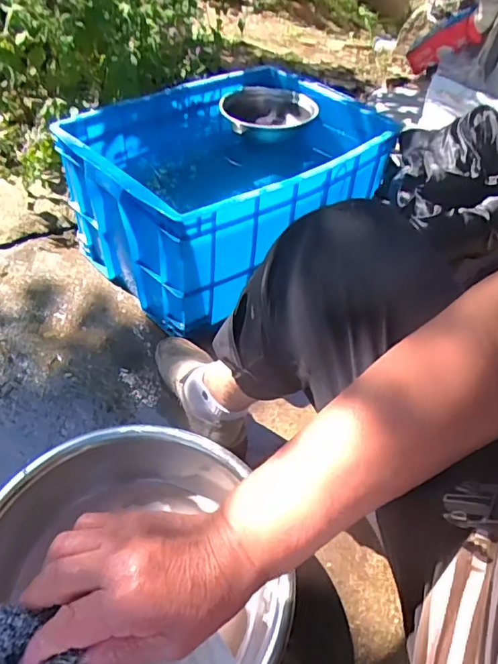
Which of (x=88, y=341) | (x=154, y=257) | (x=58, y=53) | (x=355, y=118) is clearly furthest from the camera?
(x=58, y=53)

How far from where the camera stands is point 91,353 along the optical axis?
3.280ft

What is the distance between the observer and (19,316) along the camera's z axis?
3.456 feet

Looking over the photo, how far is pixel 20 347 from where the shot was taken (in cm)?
99.9

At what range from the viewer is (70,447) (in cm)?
69.3

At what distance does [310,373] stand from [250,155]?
0.807m

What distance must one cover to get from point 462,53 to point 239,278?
137.6cm

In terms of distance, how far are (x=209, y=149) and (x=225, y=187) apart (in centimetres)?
9.8

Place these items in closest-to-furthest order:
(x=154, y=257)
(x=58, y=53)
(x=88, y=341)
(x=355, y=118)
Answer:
(x=154, y=257) < (x=88, y=341) < (x=355, y=118) < (x=58, y=53)

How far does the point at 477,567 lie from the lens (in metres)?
0.313

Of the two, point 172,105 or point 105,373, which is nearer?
point 105,373

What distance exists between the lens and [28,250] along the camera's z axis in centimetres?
120.9

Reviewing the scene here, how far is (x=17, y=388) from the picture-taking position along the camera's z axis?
36.63 inches

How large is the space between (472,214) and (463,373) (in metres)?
0.693

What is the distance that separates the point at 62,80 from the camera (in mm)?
1210

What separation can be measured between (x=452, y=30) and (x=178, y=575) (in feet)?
6.663

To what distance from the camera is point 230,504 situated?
360mm

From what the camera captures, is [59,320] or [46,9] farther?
[46,9]

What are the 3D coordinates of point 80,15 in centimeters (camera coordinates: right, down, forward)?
(-41.2, -77.4, 123.5)

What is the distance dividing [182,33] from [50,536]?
1.205m

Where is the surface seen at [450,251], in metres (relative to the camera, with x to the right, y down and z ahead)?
(0.362, -0.144, 0.911)

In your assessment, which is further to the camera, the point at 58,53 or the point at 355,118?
the point at 58,53

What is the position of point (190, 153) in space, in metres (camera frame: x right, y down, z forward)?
(-0.135, -0.415, 1.180)
